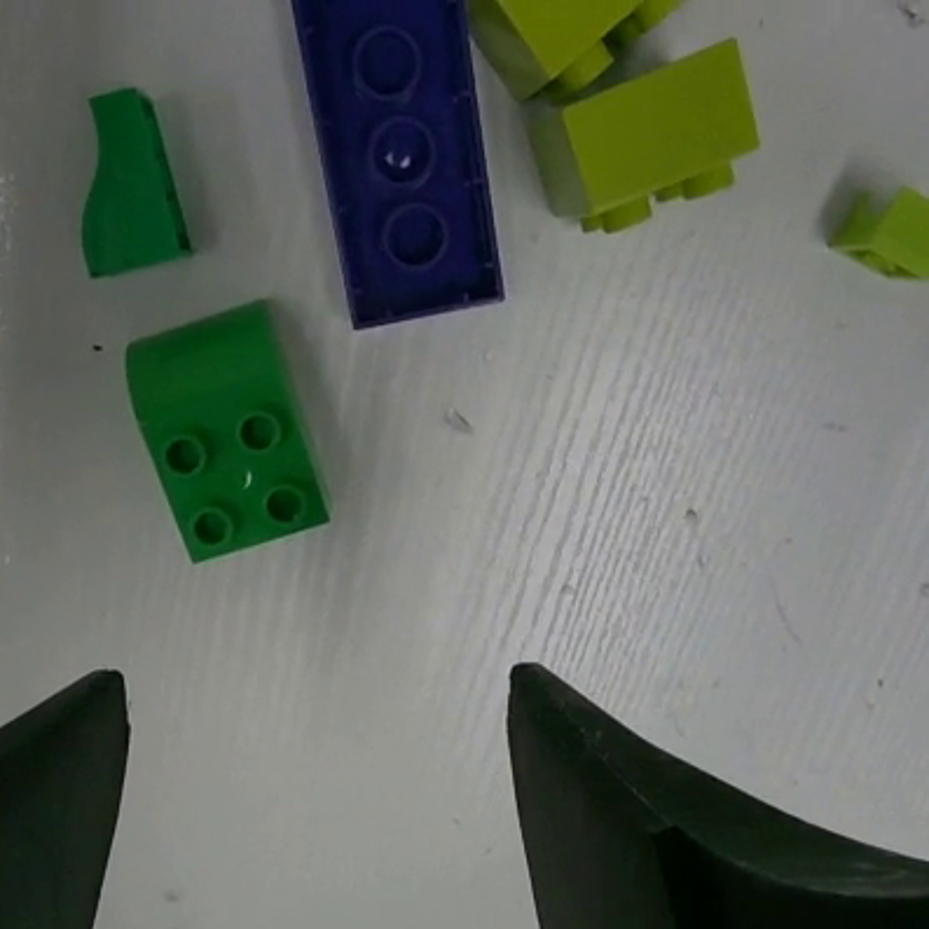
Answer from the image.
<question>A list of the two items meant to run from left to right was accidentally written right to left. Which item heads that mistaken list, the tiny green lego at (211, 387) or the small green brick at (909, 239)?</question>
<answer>the small green brick</answer>
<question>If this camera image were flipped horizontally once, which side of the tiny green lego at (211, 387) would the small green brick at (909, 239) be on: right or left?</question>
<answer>left</answer>
